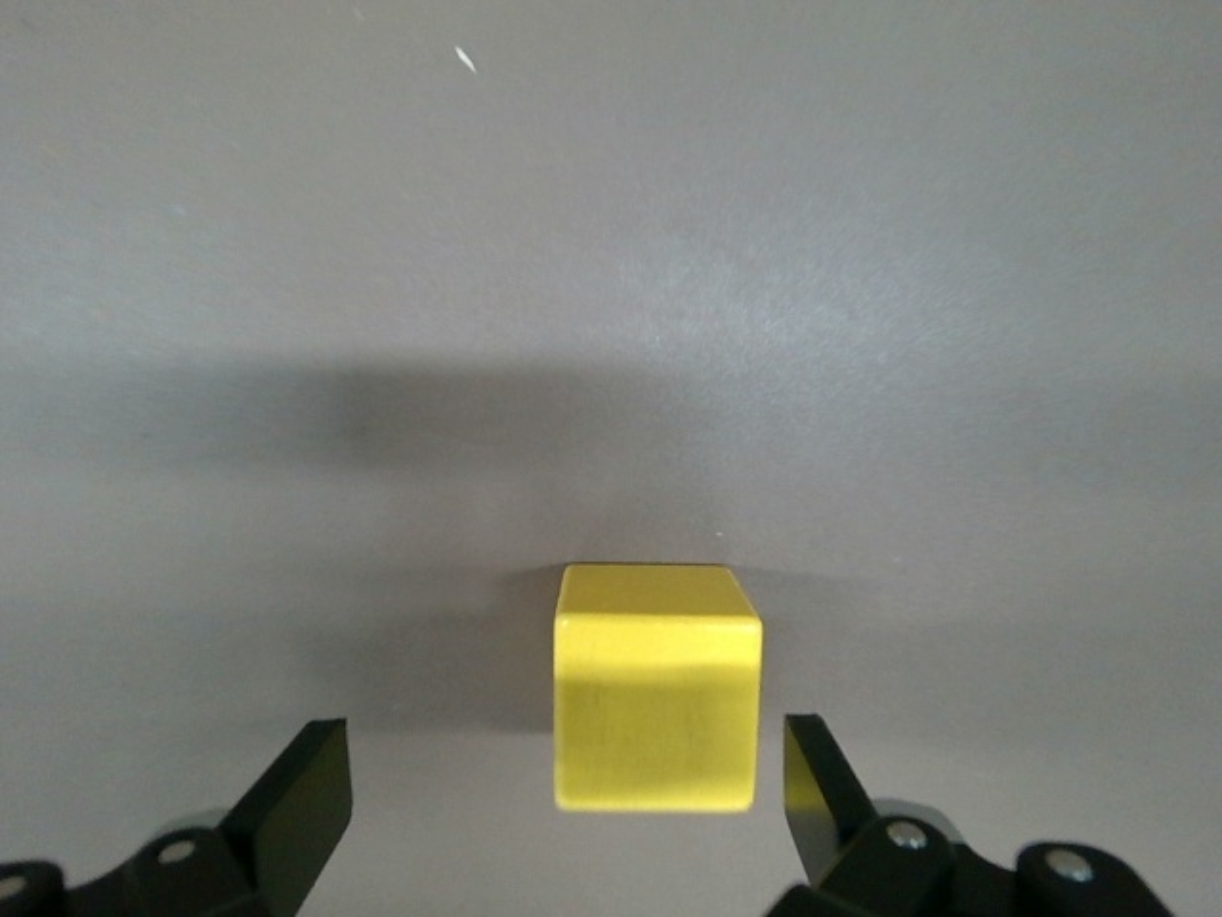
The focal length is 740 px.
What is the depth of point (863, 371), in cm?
20.8
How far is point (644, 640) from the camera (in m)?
0.17
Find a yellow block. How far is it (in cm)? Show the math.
Position in the image: (659, 644)
Edge pixels: (554, 687), (758, 687)
Span in the image = 758 - 554 = 204 px
Real span ≈ 4.8 cm
Depth = focal length × real span / span in the image = 740 × 4.8 / 204 = 17.4 cm
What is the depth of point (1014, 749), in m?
0.22
